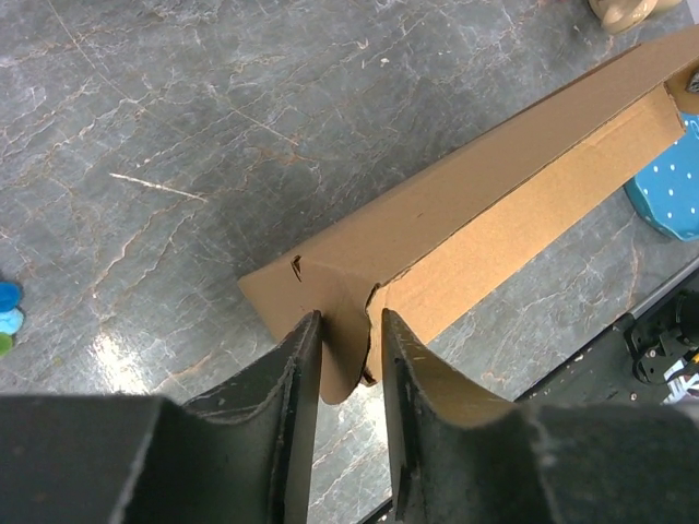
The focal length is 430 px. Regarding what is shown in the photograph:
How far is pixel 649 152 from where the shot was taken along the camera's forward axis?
24.8 centimetres

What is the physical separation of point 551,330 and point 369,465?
235 mm

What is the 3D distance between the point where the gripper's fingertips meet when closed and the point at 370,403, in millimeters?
240

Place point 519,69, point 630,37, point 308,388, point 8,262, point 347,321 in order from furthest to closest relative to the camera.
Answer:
point 630,37
point 519,69
point 8,262
point 347,321
point 308,388

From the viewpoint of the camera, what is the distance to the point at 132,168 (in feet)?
1.016

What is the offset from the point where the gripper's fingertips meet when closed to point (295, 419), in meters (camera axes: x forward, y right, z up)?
(-0.066, -0.010, -0.012)

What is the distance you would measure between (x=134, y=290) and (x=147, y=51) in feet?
0.591

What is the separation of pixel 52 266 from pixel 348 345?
25.0 centimetres

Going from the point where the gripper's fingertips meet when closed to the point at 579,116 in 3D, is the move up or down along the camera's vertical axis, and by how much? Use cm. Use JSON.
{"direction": "up", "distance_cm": 9.1}

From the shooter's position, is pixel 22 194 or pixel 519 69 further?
pixel 519 69

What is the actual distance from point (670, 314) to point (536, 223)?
16.38 inches

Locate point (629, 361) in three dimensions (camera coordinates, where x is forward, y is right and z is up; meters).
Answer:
(0.486, 0.314, -0.113)

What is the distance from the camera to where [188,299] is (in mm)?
318

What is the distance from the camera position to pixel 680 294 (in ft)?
1.679

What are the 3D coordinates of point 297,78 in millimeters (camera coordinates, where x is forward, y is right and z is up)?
(363, -49, 158)

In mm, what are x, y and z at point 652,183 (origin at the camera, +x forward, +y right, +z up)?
(512, 359, 96)

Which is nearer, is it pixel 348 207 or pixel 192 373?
pixel 192 373

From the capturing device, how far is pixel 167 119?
321mm

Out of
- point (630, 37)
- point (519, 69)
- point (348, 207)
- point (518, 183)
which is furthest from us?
point (630, 37)

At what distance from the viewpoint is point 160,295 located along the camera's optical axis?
311 mm

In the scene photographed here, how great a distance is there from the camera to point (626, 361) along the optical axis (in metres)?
0.484

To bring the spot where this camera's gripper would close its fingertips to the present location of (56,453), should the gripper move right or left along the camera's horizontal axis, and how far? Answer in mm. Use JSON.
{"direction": "left", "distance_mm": 20}

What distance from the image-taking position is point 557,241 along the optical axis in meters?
0.462

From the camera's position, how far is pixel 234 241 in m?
0.333

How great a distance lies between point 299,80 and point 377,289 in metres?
0.295

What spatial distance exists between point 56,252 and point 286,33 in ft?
0.818

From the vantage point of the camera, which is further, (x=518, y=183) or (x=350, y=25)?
(x=350, y=25)
